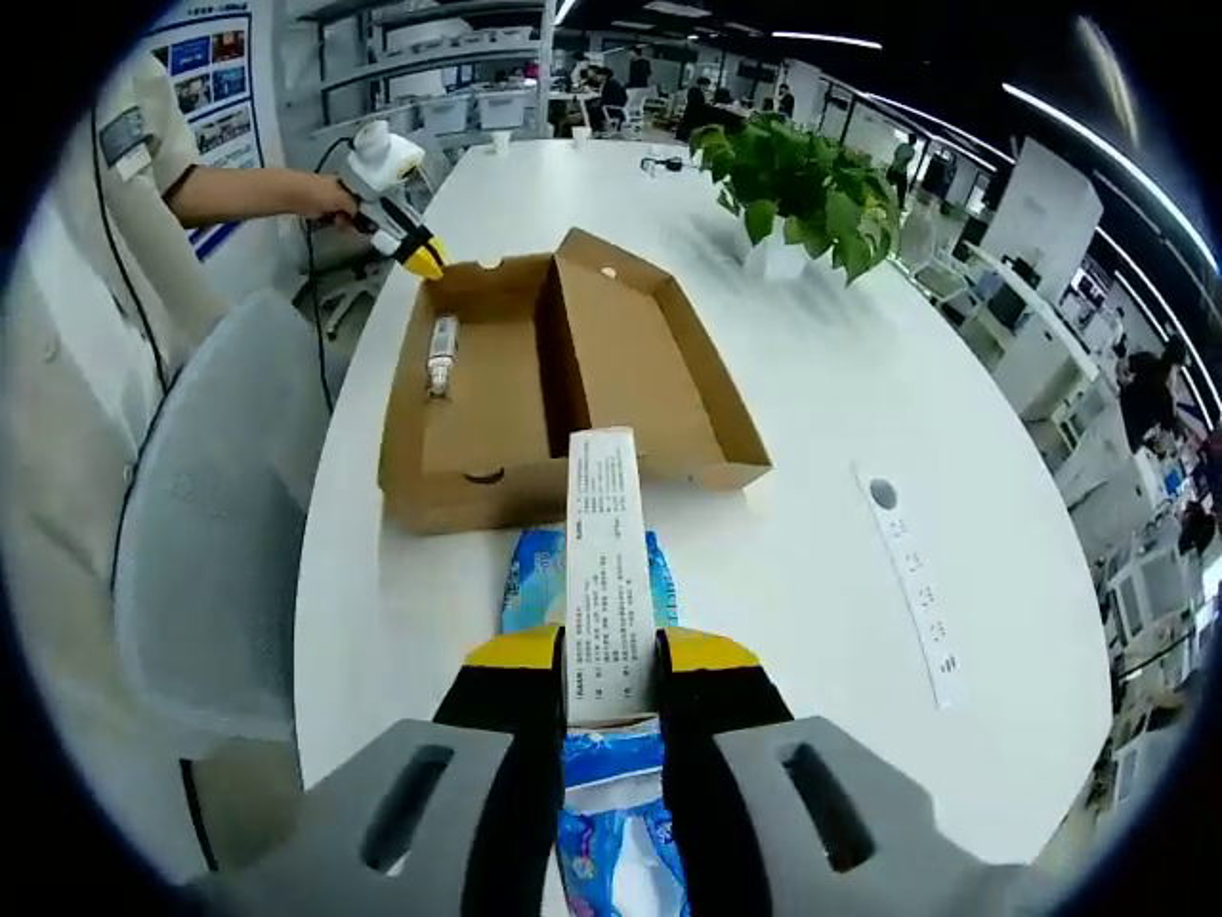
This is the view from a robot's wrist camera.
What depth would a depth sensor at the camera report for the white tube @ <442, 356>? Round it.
It's roughly 39 centimetres from the lens.

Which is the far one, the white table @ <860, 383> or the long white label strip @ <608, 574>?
That's the white table.

